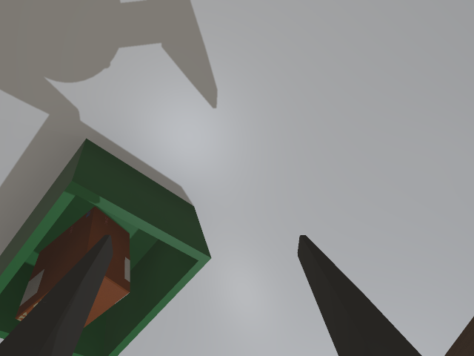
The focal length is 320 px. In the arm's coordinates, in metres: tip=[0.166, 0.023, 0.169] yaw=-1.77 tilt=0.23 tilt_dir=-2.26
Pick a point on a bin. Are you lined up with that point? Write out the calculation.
Bin: at (147, 253)
Where the gripper would land: (176, 158)
Error right in the image ≈ -0.032 m
Error up in the image ≈ -0.090 m
Image right, in the arm's axes = (cos(yaw), sin(yaw)) = (cos(-1.77), sin(-1.77)) = (-0.198, -0.980)
Image up, in the arm's axes = (-sin(yaw), cos(yaw)) = (0.980, -0.198)
Move = error right × image right + error up × image up = -0.032 × (-0.198, -0.980) + (-0.090) × (0.980, -0.198) = (-0.082, 0.049) m
New position = tip + move = (0.166, 0.023) + (-0.082, 0.049) = (0.084, 0.072) m
Length of the move = √((-0.082)² + 0.049²) = 0.096 m
Lined up (within 0.02 m)? 0.096 ≥ 0.02, so no
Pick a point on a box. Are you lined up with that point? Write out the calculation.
Box: at (71, 253)
Where the gripper would land: (176, 158)
Error right in the image ≈ -0.084 m
Error up in the image ≈ -0.045 m
Image right, in the arm's axes = (cos(yaw), sin(yaw)) = (cos(-1.77), sin(-1.77)) = (-0.198, -0.980)
Image up, in the arm's axes = (-sin(yaw), cos(yaw)) = (0.980, -0.198)
Move = error right × image right + error up × image up = -0.084 × (-0.198, -0.980) + (-0.045) × (0.980, -0.198) = (-0.027, 0.091) m
New position = tip + move = (0.166, 0.023) + (-0.027, 0.091) = (0.139, 0.114) m
Length of the move = √((-0.027)² + 0.091²) = 0.095 m
Lined up (within 0.02 m)? 0.095 ≥ 0.02, so no
